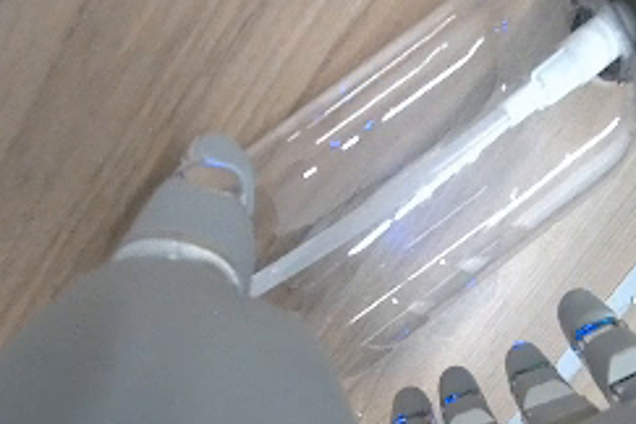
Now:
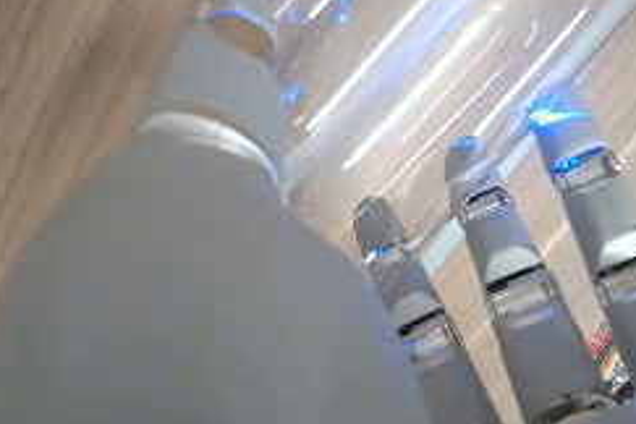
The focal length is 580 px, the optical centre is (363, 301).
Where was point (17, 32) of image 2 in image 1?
[105, 229]
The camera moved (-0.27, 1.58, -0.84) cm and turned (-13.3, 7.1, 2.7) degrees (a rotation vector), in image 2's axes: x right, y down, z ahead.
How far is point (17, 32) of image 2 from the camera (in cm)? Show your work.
Same point in image 1: (105, 229)
Lens distortion: small, but non-square pixels can throw off triangulation
Depth by eye ≈ 16.9 cm
